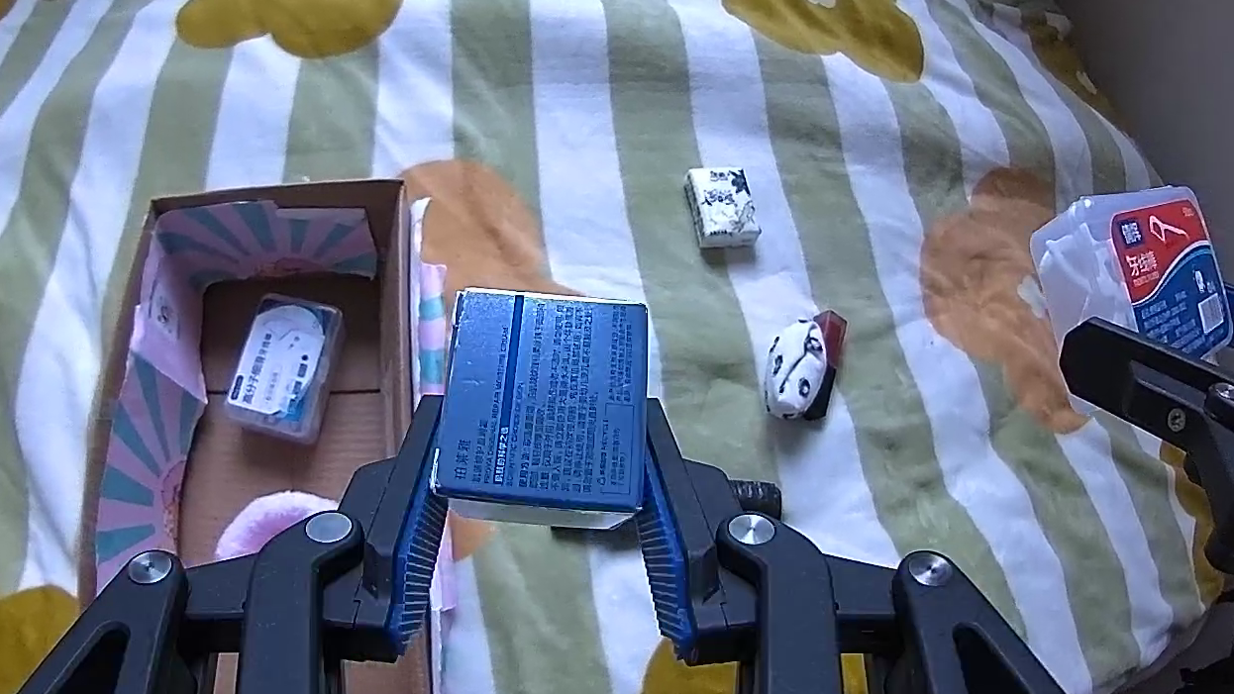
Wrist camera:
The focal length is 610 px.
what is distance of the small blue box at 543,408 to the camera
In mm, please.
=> 96
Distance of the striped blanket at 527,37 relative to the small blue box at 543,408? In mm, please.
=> 473
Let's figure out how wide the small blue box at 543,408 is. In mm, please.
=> 33
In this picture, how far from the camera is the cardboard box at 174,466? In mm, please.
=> 308
